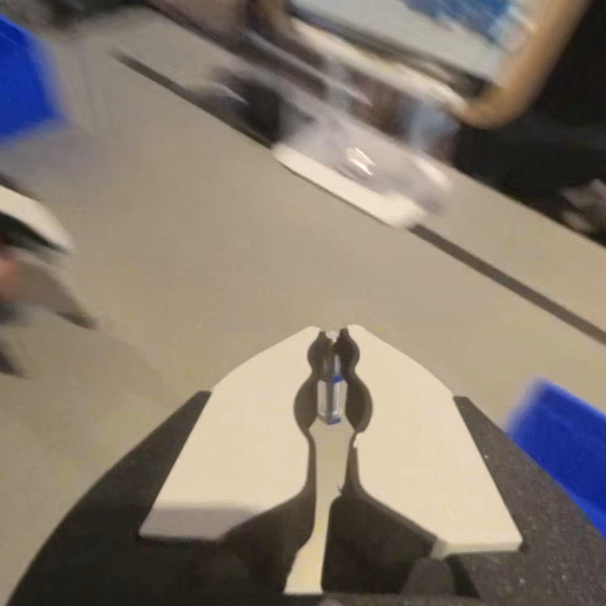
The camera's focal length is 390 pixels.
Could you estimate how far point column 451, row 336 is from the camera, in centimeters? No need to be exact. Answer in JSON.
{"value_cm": 44}
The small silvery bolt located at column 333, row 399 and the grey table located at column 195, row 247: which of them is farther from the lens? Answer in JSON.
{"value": "grey table"}
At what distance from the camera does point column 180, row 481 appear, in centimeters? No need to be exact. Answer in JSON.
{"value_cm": 7}
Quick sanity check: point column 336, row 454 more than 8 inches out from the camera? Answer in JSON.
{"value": true}
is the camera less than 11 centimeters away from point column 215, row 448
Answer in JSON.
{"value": true}
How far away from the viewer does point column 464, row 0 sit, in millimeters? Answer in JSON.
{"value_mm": 415}
